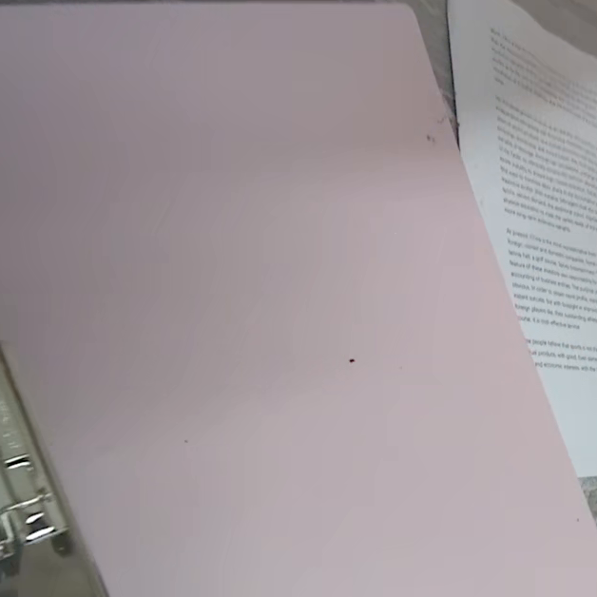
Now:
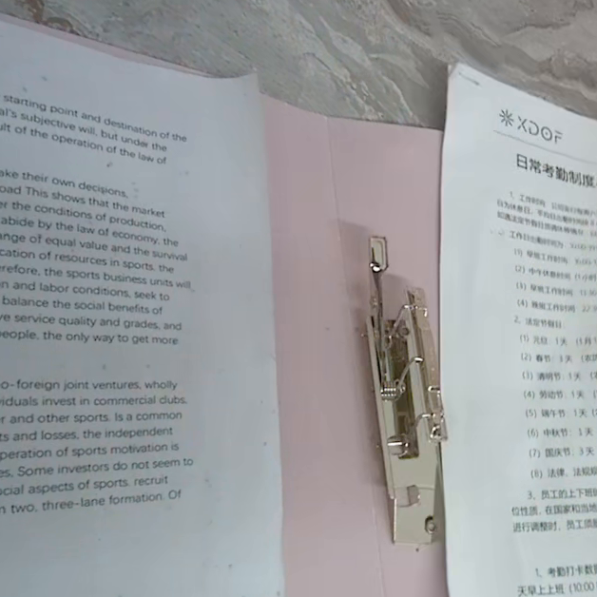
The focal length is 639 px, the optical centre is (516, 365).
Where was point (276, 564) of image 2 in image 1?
out of view
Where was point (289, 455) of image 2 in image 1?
out of view
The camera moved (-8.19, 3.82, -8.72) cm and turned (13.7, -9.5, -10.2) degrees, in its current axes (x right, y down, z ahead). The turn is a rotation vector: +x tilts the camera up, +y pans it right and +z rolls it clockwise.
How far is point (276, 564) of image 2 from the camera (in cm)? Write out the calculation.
Match in image 1: out of view, so can't triangulate
Estimated depth ~ 24.7 cm
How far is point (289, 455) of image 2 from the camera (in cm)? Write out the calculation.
Match in image 1: out of view, so can't triangulate
Estimated depth ~ 26.2 cm
